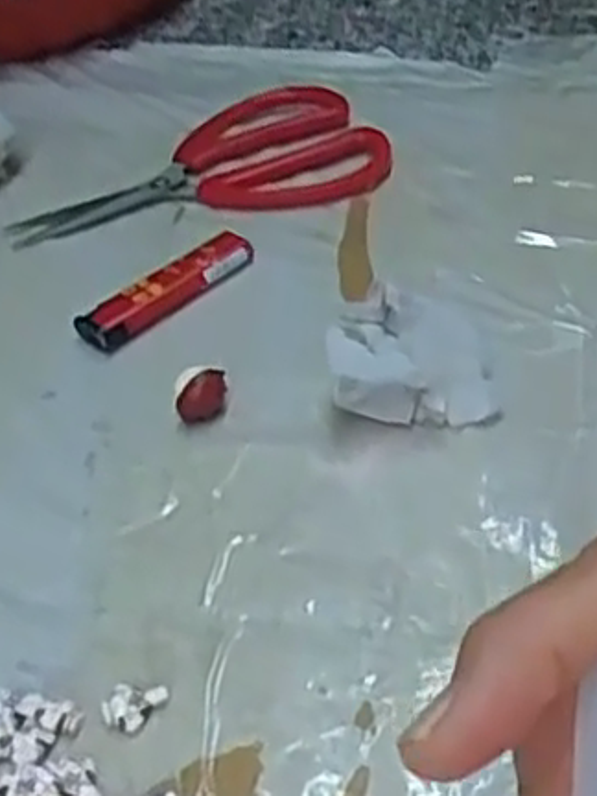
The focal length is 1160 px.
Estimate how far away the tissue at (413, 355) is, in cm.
39.6
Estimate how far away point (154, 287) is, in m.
0.44
